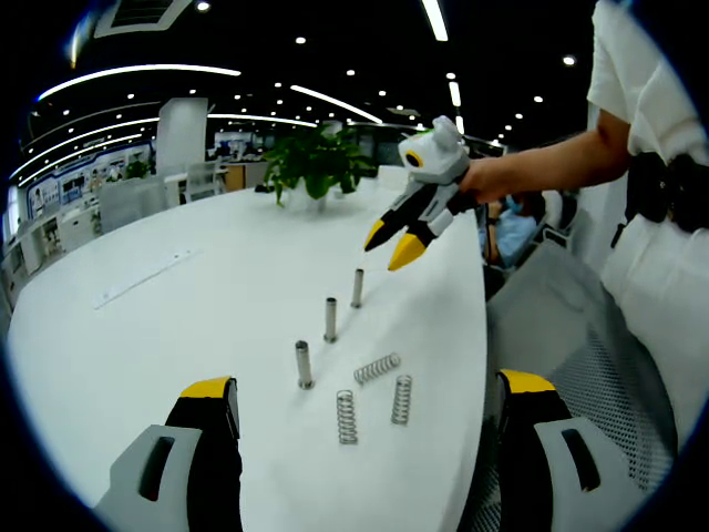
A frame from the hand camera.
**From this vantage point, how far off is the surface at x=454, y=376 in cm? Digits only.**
23.9

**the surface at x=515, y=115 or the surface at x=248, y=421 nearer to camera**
surface at x=248, y=421

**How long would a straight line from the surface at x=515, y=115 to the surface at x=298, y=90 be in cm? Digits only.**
502.8

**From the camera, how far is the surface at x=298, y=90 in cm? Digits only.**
417.1

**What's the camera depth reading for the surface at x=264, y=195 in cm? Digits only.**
100.5

